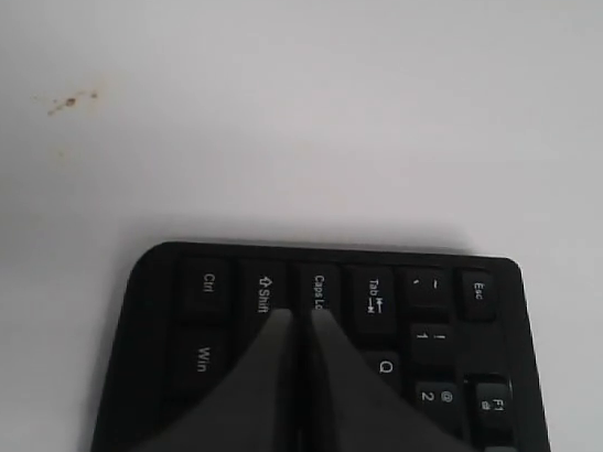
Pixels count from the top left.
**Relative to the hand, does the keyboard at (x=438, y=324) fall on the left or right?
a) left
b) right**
b

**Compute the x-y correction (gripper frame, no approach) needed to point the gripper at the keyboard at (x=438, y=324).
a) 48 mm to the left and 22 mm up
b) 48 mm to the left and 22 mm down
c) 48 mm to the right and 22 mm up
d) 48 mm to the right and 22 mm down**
d

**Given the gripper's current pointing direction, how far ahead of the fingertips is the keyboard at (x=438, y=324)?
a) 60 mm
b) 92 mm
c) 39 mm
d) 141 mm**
a

